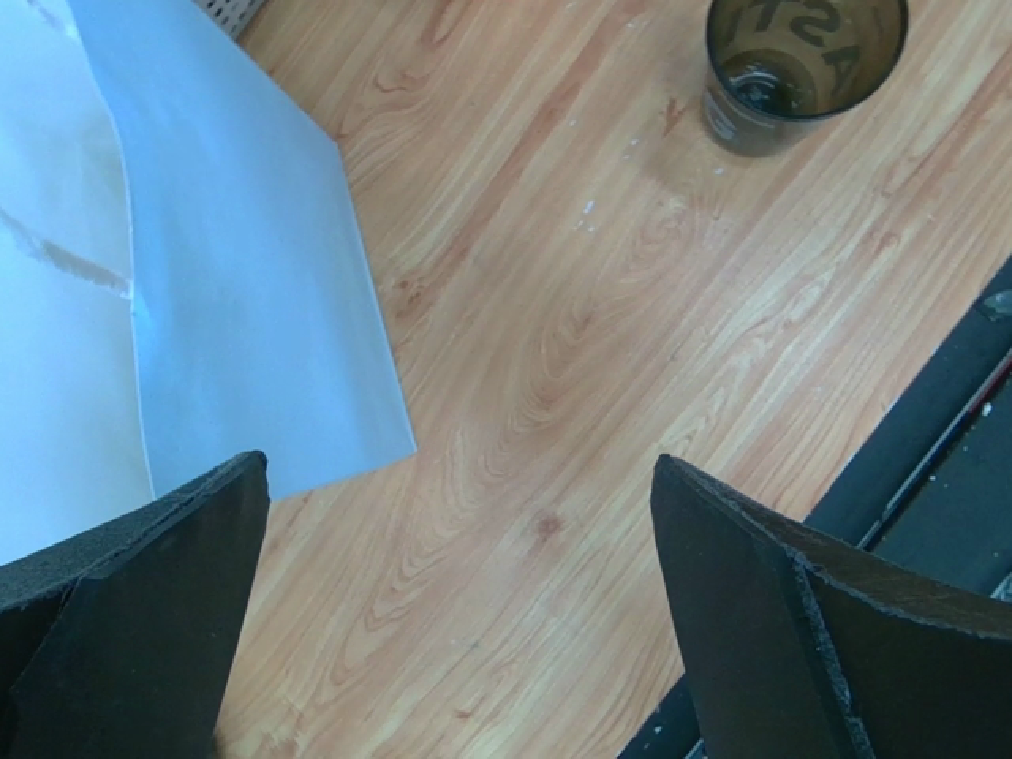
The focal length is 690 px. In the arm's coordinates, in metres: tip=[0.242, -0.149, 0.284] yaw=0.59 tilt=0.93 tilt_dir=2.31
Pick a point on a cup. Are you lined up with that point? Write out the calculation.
Cup: at (805, 54)
Spot straight below the gripper: (547, 434)
Error right in the image: about 0.145 m
Error up in the image: about 0.217 m
Image right, in the arm's axes = (cos(yaw), sin(yaw)) = (cos(0.59), sin(0.59)) = (0.831, 0.556)
Image up, in the arm's axes = (-sin(yaw), cos(yaw)) = (-0.556, 0.831)
Move = error right * image right + error up * image up = 0.145 * (0.831, 0.556) + 0.217 * (-0.556, 0.831) = (0.000, 0.261) m
New position = tip + move = (0.242, -0.149) + (0.000, 0.261) = (0.242, 0.112) m
Length of the move = sqrt(0.000^2 + 0.261^2) = 0.261 m
Lined up (within 0.02 m)? 0.261 >= 0.02, so no
